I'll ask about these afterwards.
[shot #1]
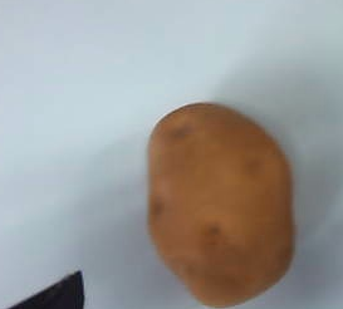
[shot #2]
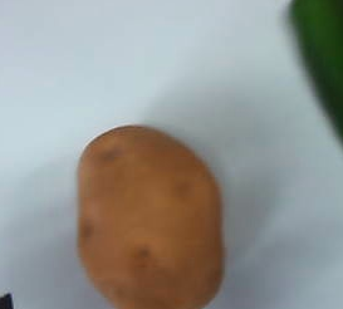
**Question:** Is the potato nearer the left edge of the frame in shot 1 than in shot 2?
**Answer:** No

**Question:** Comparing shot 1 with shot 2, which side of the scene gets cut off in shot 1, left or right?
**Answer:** Right

